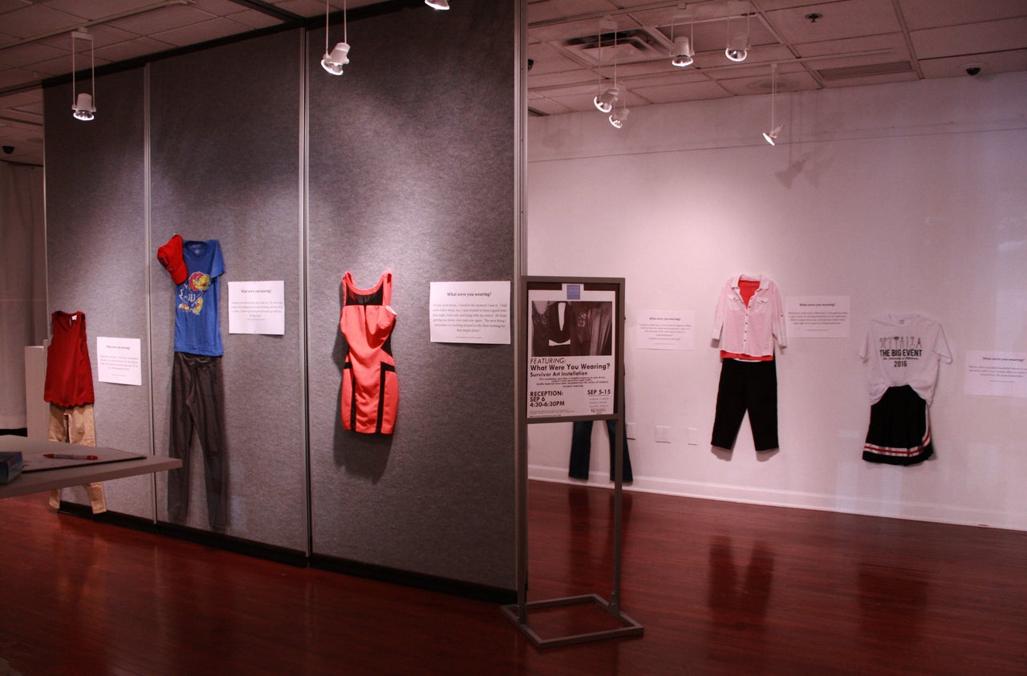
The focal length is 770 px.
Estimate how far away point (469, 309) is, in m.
3.674
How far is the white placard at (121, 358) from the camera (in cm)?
495.7
